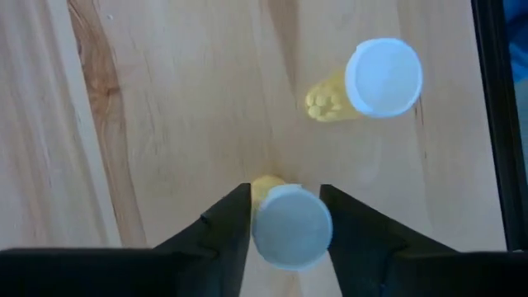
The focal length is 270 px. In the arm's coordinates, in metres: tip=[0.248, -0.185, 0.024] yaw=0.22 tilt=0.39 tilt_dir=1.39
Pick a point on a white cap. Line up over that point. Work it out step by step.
White cap: pixel (256, 235)
Spot straight below the gripper: (290, 197)
Offset right in the picture ≈ -0.016 m
Offset up in the picture ≈ -0.008 m
Picture right, in the arm's axes = (cos(yaw), sin(yaw)) = (cos(0.22), sin(0.22)) = (0.976, 0.218)
Picture up, in the arm's axes = (-sin(yaw), cos(yaw)) = (-0.218, 0.976)
Move = offset right × picture right + offset up × picture up = -0.016 × (0.976, 0.218) + (-0.008) × (-0.218, 0.976) = (-0.014, -0.011) m
New position = tip + move = (0.248, -0.185) + (-0.014, -0.011) = (0.234, -0.196) m
Length of the move = √((-0.014)² + (-0.011)²) = 0.018 m
Lined up before moving (within 0.02 m)? 0.018 < 0.02, so yes
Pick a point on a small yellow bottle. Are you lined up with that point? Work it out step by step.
Small yellow bottle: pixel (289, 227)
Spot straight below the gripper: (290, 197)
Offset right in the picture ≈ -0.006 m
Offset up in the picture ≈ -0.005 m
Picture right, in the arm's axes = (cos(yaw), sin(yaw)) = (cos(0.22), sin(0.22)) = (0.976, 0.218)
Picture up, in the arm's axes = (-sin(yaw), cos(yaw)) = (-0.218, 0.976)
Move = offset right × picture right + offset up × picture up = -0.006 × (0.976, 0.218) + (-0.005) × (-0.218, 0.976) = (-0.005, -0.006) m
New position = tip + move = (0.248, -0.185) + (-0.005, -0.006) = (0.243, -0.191) m
Length of the move = √((-0.005)² + (-0.006)²) = 0.008 m
Lined up (within 0.02 m)? 0.008 < 0.02, so yes
